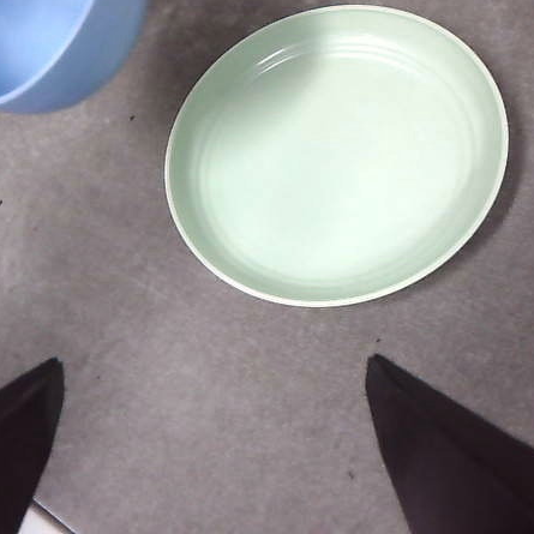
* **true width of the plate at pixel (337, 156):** 19.8 cm
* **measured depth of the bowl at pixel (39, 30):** 33.2 cm
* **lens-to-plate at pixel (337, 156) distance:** 34.0 cm
